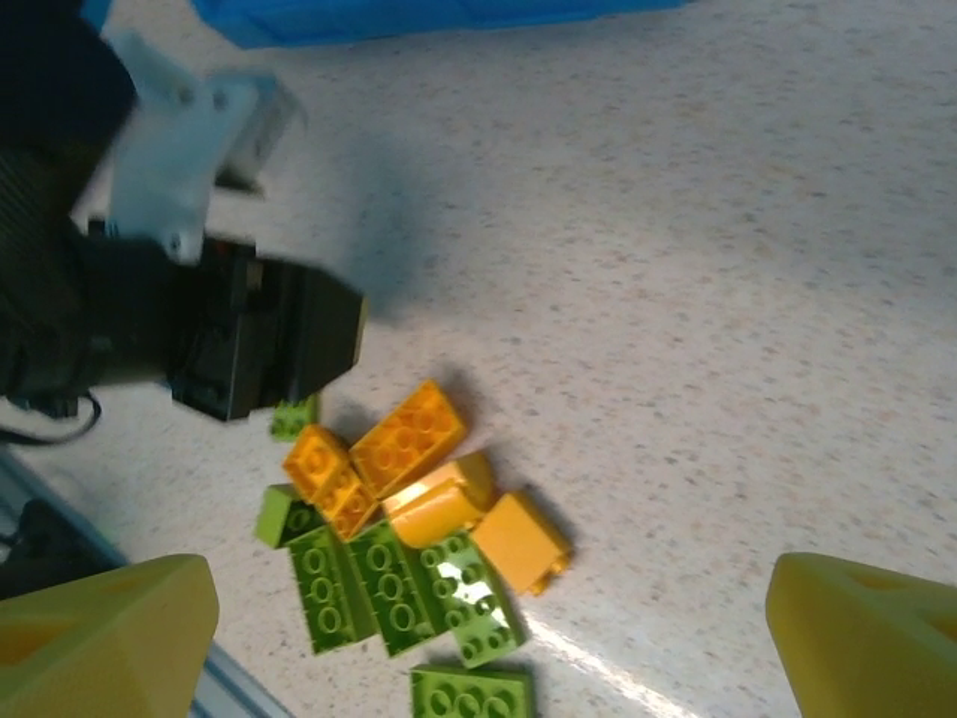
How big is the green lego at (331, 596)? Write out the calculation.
Physical span ≈ 6.3 cm
Endpoints: (313, 531), (345, 643)
Apparent span = √((345 - 313)² + (643 - 531)²) = 116 px
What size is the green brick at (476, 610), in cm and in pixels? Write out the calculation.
Physical span ≈ 6.0 cm
Endpoints: (444, 541), (498, 657)
Apparent span = √((498 - 444)² + (657 - 541)²) = 128 px
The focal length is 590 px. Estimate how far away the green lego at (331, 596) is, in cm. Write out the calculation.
Distance from the camera = focal length × physical span / apparent span = 590 × 6.3 / 116 = 32.0 cm
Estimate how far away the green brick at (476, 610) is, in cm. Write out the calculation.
Distance from the camera = focal length × physical span / apparent span = 590 × 6.0 / 128 = 27.7 cm
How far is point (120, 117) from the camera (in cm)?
13.8
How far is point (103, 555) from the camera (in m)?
0.45
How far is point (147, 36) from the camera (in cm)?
51.4
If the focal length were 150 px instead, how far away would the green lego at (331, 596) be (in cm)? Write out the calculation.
Distance from the camera = focal length × physical span / apparent span = 150 × 6.3 / 116 = 8.1 cm
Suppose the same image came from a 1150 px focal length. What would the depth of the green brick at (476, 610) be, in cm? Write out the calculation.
Distance from the camera = focal length × physical span / apparent span = 1150 × 6.0 / 128 = 53.9 cm
